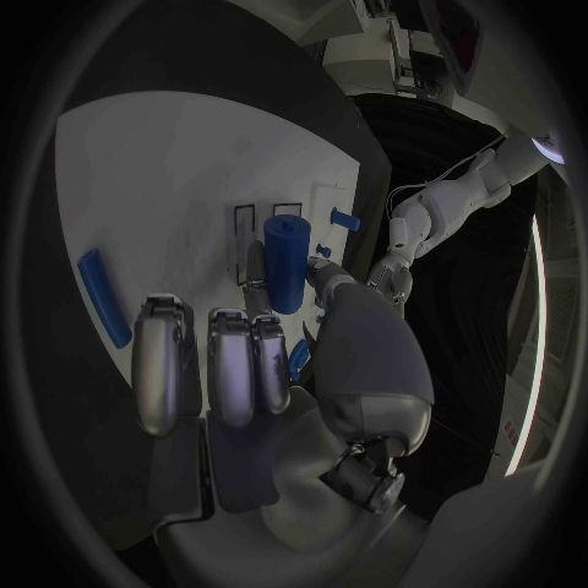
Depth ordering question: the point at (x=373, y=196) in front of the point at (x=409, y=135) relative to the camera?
Yes.

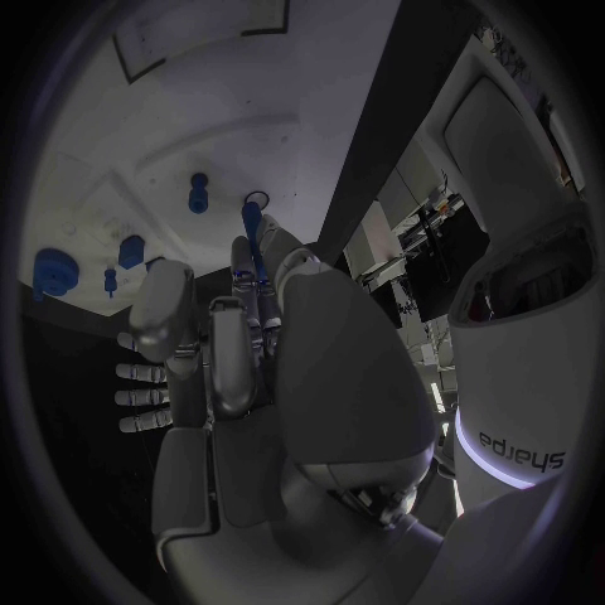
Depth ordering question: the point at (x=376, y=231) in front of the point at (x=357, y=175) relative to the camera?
No.

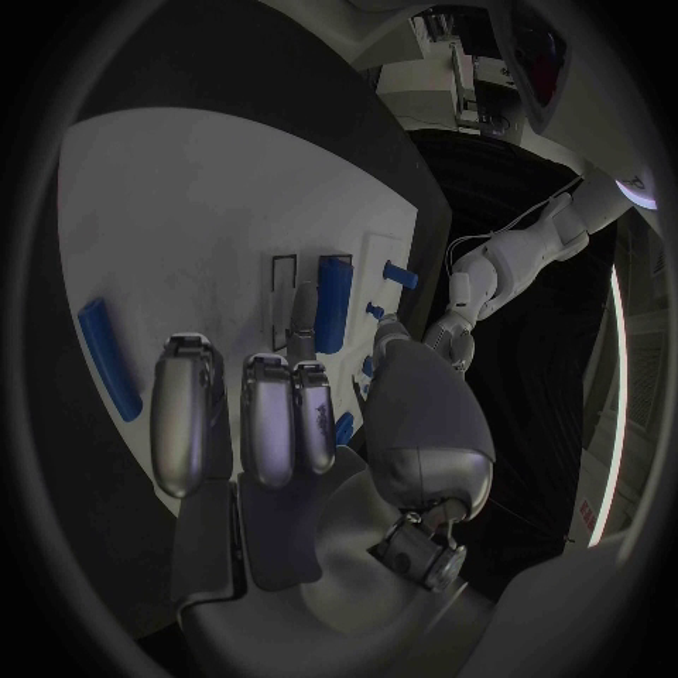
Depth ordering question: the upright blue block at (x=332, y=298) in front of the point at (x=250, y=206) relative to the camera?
No.

